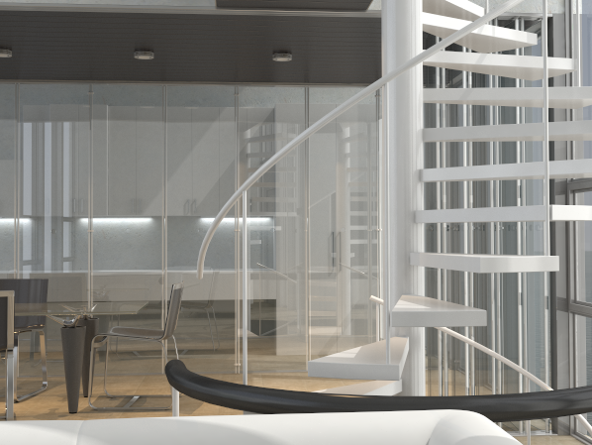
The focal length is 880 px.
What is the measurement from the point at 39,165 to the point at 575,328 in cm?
499

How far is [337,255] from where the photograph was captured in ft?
27.1

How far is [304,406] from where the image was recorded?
325cm

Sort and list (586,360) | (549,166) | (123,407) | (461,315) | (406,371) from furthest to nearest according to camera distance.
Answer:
(123,407) > (586,360) > (406,371) > (549,166) > (461,315)

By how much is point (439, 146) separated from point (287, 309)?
10.2ft

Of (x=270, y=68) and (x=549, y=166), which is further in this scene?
(x=270, y=68)

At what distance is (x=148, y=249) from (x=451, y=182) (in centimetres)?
338

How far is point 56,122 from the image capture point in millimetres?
8082

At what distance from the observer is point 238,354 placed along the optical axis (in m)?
8.14

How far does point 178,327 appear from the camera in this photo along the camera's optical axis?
26.7ft

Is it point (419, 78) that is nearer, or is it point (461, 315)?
point (461, 315)

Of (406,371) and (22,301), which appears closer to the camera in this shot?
(406,371)

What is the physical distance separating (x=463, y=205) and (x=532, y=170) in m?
1.78

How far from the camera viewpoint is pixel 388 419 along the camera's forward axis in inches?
109

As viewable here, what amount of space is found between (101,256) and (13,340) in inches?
84.4

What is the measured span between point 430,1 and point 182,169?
3.95 metres

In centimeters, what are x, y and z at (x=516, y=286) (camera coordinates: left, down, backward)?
(-142, 41, -563)

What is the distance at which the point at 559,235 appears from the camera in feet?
18.3

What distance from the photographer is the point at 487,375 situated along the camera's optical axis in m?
5.67

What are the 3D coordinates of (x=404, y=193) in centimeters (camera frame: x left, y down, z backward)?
(-52, -14, -419)

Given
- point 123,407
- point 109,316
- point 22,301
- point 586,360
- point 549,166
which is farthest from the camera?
point 109,316

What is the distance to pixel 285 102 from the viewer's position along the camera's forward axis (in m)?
8.24

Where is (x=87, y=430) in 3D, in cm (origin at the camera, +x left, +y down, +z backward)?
(63, 63, -269)
